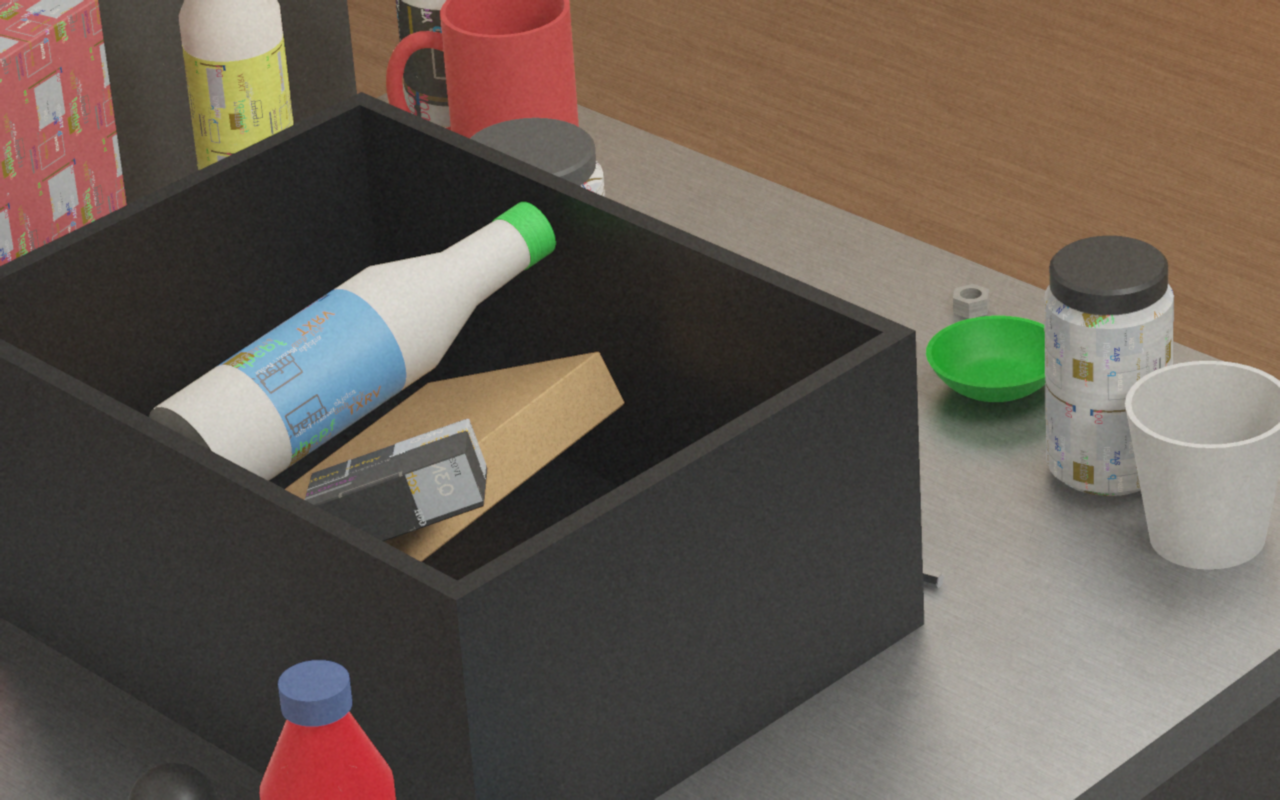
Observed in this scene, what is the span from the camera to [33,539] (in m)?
2.090

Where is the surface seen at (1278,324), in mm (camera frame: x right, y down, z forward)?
(602, -71, 3961)

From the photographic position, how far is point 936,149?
430.1 cm

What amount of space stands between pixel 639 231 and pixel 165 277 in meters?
0.258

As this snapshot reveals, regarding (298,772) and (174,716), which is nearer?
(298,772)

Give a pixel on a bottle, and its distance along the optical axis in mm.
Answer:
(350, 349), 2047 mm

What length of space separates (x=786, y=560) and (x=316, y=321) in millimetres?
261

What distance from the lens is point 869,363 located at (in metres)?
1.990

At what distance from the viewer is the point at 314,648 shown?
193.7 cm

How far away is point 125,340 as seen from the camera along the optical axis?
218.0 centimetres

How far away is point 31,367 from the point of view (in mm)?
2027

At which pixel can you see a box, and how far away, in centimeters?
(405, 483), 198.4 centimeters

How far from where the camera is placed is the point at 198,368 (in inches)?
87.60

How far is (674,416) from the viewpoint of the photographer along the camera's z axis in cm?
215.6

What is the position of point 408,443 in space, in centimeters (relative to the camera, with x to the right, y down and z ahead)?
(-11.3, 2.1, 204.2)

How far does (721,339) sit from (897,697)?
20.3 centimetres

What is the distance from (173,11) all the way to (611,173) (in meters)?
0.319

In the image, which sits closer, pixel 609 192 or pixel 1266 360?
pixel 609 192

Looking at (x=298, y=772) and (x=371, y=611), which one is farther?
(x=371, y=611)
